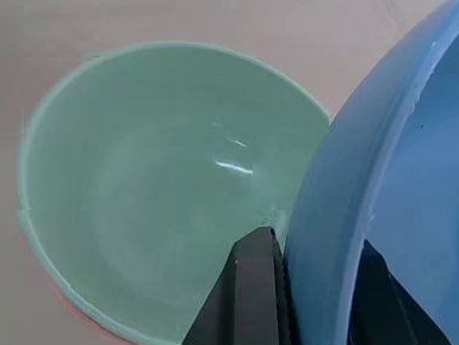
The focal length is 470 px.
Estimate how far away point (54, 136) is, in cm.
17.0
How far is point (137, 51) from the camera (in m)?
0.184
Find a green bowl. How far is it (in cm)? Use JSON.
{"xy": [169, 148], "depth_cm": 21.4}
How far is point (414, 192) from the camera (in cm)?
12.2
